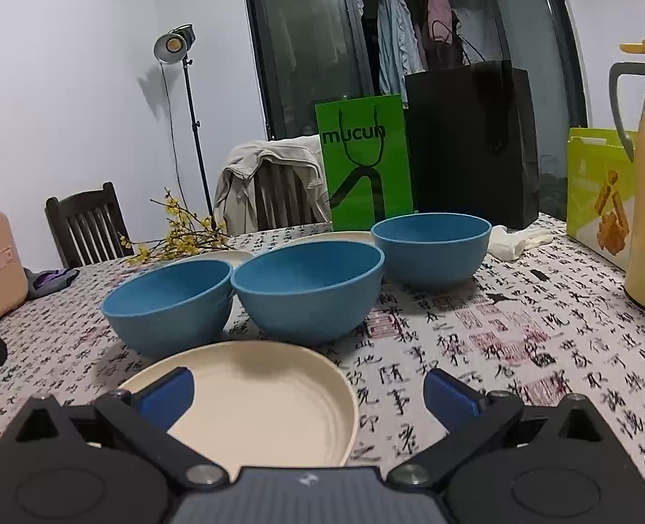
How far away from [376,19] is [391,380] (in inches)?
122.39

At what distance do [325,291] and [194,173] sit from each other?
1.852m

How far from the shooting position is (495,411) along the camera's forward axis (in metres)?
0.075

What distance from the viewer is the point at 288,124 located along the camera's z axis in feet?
7.015

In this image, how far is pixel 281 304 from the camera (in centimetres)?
28.3

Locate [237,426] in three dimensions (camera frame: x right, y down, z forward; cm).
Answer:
(-6.4, 12.3, 23.8)

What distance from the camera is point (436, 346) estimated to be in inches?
11.91

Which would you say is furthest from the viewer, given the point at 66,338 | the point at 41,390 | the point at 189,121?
the point at 189,121

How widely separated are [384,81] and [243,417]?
288.5 cm

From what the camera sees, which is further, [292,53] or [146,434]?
[292,53]

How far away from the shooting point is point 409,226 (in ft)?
1.605

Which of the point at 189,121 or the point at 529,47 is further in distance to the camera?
the point at 529,47

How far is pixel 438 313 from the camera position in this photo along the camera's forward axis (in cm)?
36.2

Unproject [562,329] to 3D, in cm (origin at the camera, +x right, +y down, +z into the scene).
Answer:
(24.0, 6.2, 28.8)

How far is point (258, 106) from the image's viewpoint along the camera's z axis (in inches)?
78.44

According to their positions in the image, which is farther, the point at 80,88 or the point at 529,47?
the point at 529,47

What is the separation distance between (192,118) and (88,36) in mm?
798

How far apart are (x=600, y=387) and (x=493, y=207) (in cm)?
50.6

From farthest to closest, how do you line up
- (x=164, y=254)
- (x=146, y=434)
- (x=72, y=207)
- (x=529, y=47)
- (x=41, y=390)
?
(x=529, y=47), (x=72, y=207), (x=164, y=254), (x=41, y=390), (x=146, y=434)

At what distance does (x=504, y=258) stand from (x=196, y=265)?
1.404ft

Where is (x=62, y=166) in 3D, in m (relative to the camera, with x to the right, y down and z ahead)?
(-0.939, -0.369, 0.998)

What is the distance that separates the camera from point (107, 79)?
1.281m

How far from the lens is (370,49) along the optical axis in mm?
2506
